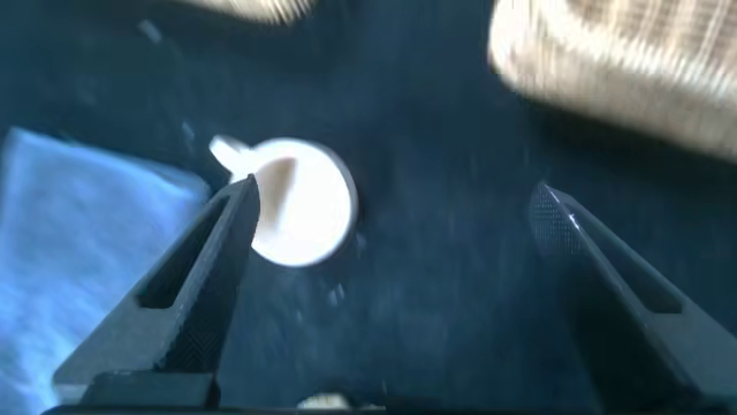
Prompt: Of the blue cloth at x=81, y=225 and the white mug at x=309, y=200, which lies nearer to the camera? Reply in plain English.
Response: The white mug is nearer.

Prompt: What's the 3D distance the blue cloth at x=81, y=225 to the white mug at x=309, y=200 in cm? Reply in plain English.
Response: About 14.4 cm apart.

